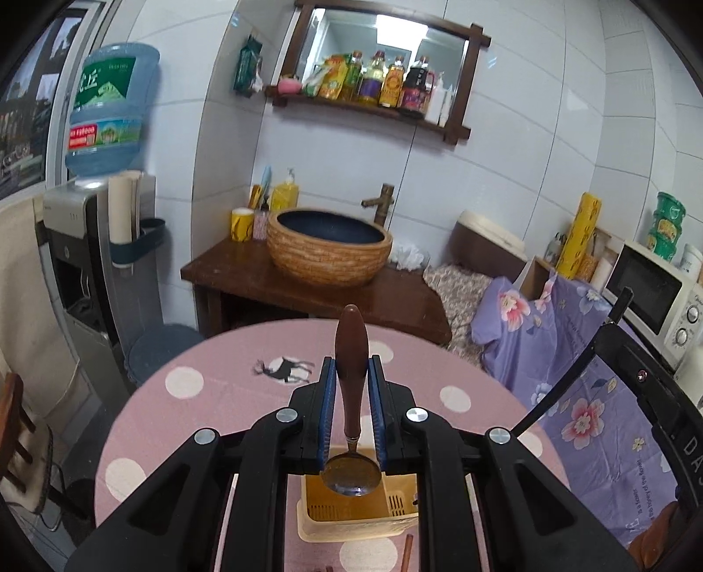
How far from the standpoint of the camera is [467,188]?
36.62 inches

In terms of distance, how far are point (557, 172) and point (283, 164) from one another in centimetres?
116.7

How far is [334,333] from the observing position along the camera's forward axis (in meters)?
0.580

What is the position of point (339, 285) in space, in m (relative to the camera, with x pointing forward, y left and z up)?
(0.725, 0.035, 0.027)

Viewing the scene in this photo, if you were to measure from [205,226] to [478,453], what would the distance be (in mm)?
890

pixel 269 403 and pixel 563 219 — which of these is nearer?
pixel 269 403

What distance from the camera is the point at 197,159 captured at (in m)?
0.585

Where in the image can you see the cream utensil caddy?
(352, 515)

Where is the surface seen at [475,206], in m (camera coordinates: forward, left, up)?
(0.959, -0.493, 0.357)

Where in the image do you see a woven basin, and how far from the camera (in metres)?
(330, 251), 0.645 metres

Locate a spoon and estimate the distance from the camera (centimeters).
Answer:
[352,387], 11.5 centimeters

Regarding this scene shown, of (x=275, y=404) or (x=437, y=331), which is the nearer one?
(x=275, y=404)

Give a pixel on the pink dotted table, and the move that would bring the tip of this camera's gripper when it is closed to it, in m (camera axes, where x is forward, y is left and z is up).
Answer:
[198,396], offset (0.223, 0.242, -0.125)

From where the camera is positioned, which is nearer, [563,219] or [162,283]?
[162,283]

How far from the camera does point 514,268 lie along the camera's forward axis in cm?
82.1

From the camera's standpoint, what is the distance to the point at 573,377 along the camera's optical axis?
105 mm

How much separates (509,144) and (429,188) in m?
0.405

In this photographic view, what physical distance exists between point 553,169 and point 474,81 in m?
0.500

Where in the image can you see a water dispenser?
(88, 264)

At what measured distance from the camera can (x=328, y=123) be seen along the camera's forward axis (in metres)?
0.859

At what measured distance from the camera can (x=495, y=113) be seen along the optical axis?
76.5 centimetres

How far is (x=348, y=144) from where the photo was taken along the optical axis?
89.5 cm
